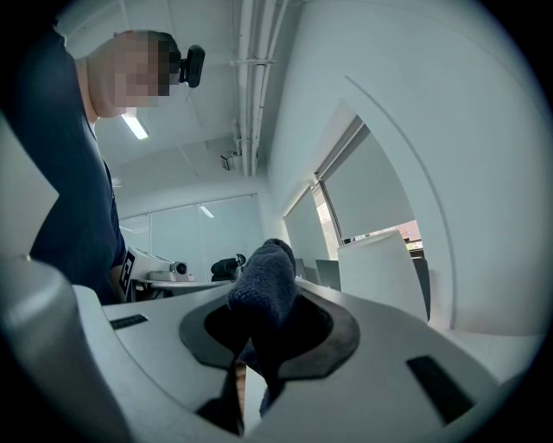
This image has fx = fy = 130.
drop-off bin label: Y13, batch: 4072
What is the distance between the cloth near (263, 284) and point (225, 182), measured point to point? Use cm. Return JSON.
Answer: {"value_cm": 307}
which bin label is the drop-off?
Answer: The drop-off bin label is Y13.
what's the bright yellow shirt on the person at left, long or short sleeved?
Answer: The shirt isn't bright yellow, it's dark navy, and I can't clearly tell the sleeve length.
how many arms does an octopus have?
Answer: An octopus has eight arms.
Does the cloth near (263, 284) or the shade near (381, 273) sit farther from the camera? Return JSON.
Answer: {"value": "shade"}
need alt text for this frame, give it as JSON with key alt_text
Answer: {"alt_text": "Fisheye wrist view of a fuzzy dark blue item at the gripper, with a person standing on the left in a white room"}
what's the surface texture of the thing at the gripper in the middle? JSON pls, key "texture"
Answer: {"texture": "fuzzy"}
